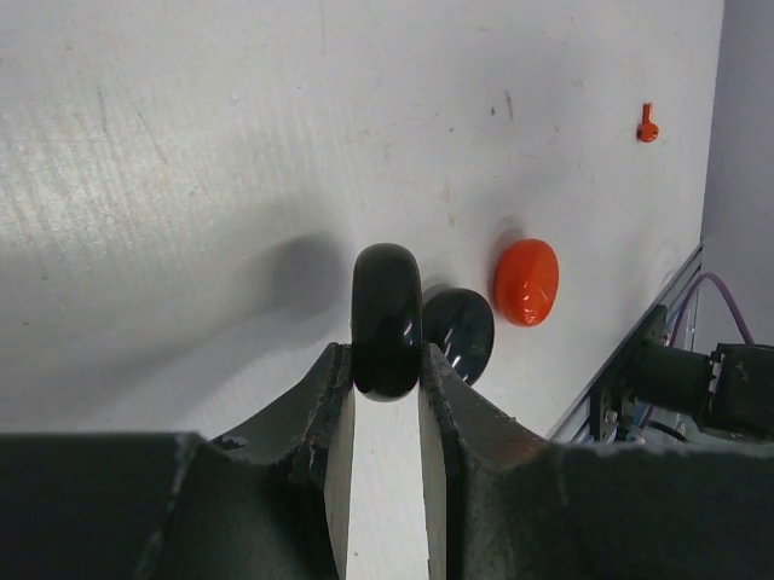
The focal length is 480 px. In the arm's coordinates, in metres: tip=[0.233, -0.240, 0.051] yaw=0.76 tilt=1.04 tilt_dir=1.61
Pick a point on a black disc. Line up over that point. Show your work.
Black disc: pixel (385, 280)
Where the gripper would land: (317, 333)
Gap right in the image ≈ -0.010 m (measured parallel to the ground, though from here the point appears right of the landing spot)
Gap up in the image ≈ 0.025 m
Image right, in the arm's axes = (cos(yaw), sin(yaw)) = (cos(0.76), sin(0.76)) = (0.725, 0.689)
Image up, in the arm's axes = (-sin(yaw), cos(yaw)) = (-0.689, 0.725)
Move = gap right * image right + gap up * image up = -0.010 * (0.725, 0.689) + 0.025 * (-0.689, 0.725) = (-0.024, 0.011) m
Target = tip + move = (0.233, -0.240) + (-0.024, 0.011) = (0.209, -0.229) m
Length of the move = sqrt((-0.024)^2 + 0.011^2) = 0.026 m
Lined up already (within 0.02 m)? 0.026 >= 0.02, so no
